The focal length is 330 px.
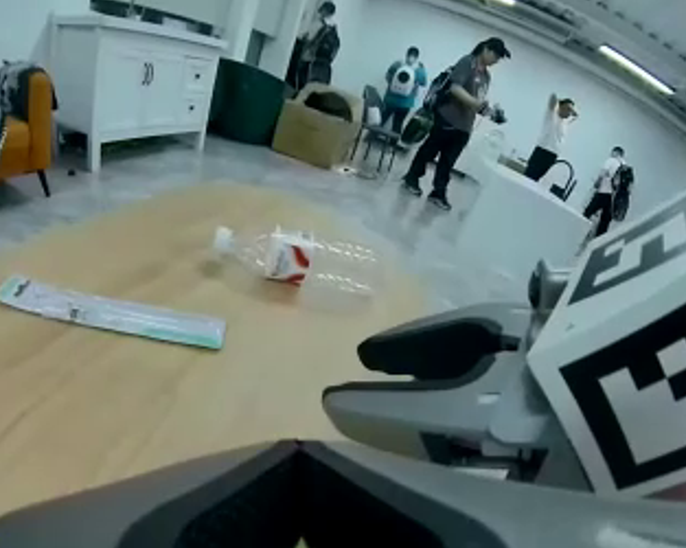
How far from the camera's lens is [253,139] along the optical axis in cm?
273.3

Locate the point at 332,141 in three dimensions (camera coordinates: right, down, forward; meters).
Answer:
(-0.075, -1.111, 2.670)

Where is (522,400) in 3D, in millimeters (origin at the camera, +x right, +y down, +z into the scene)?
(68, 46, 114)

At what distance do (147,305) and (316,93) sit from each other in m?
2.844

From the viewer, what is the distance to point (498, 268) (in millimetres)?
2202

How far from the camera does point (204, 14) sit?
225.8 cm

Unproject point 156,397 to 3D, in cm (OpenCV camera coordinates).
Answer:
(-14.6, 10.0, 22.8)

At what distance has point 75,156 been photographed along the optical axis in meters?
1.505

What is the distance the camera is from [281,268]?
1.306 ft

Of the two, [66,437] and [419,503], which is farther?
[66,437]

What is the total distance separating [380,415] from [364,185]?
107.68 inches

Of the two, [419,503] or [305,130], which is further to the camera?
[305,130]

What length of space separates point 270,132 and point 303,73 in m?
1.595

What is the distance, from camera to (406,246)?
75.82 inches

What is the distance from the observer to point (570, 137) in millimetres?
4394

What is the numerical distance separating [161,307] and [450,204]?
3268 mm

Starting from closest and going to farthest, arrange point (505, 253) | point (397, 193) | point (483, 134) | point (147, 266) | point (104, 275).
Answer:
point (104, 275) → point (147, 266) → point (505, 253) → point (397, 193) → point (483, 134)

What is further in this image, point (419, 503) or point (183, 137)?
point (183, 137)

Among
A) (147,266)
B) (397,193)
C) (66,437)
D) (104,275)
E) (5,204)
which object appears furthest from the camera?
(397,193)

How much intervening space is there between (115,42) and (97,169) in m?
0.669

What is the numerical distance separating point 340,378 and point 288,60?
4188mm

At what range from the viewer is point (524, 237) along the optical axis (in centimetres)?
207.6

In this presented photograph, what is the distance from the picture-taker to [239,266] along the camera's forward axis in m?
0.419
